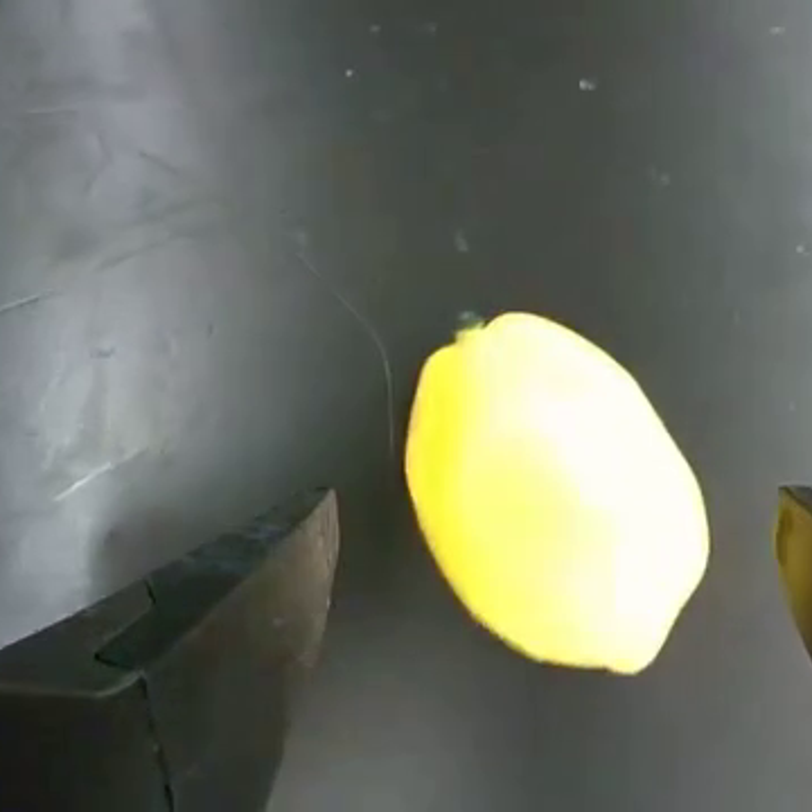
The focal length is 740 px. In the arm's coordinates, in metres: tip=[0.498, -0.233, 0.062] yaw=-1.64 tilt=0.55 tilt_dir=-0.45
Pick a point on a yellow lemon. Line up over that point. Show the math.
Yellow lemon: pixel (553, 524)
Spot straight below the gripper: (546, 528)
Error right in the picture ~ 0.001 m
Error up in the picture ~ 0.001 m
Picture right, in the arm's axes = (cos(yaw), sin(yaw)) = (cos(-1.64), sin(-1.64)) = (-0.069, -0.998)
Picture up, in the arm's axes = (-sin(yaw), cos(yaw)) = (0.998, -0.069)
Move = error right * picture right + error up * picture up = 0.001 * (-0.069, -0.998) + 0.001 * (0.998, -0.069) = (0.001, -0.001) m
Target = tip + move = (0.498, -0.233) + (0.001, -0.001) = (0.499, -0.234) m
Distance to move = sqrt(0.001**2 + (-0.001)**2) = 0.001 m
Already lined up (within 0.02 m)? 0.001 < 0.02, so yes
